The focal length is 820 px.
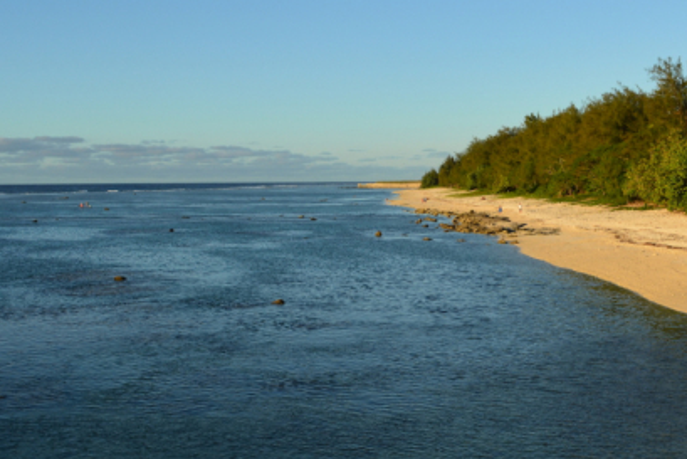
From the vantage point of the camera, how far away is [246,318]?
96.7 ft

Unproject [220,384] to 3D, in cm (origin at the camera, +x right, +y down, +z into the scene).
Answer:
(-289, 371, 2002)

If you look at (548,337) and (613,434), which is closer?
(613,434)

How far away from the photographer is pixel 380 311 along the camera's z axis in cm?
2976

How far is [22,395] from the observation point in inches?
771

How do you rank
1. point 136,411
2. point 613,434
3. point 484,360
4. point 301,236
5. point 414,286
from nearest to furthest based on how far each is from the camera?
1. point 613,434
2. point 136,411
3. point 484,360
4. point 414,286
5. point 301,236

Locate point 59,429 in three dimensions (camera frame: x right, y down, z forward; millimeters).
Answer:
(-5538, 3955, 16831)

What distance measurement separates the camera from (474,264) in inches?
1719

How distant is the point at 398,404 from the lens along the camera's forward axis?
17563mm

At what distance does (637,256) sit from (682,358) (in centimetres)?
2253

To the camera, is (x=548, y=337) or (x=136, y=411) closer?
(x=136, y=411)

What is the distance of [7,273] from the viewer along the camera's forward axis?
4499 centimetres

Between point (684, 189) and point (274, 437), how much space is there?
183 feet

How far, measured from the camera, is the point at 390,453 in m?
14.6

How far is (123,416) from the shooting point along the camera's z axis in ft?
57.8

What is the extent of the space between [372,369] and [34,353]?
32.4 ft

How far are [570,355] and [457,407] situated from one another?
5848mm

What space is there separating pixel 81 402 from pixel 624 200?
67509 mm

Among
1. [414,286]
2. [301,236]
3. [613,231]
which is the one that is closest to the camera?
[414,286]

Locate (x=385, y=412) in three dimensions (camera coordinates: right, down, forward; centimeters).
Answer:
(89, 382, 1703)

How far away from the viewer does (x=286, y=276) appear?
42.1 meters

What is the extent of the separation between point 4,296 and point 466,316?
1997 cm

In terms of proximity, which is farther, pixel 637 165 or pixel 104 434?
pixel 637 165
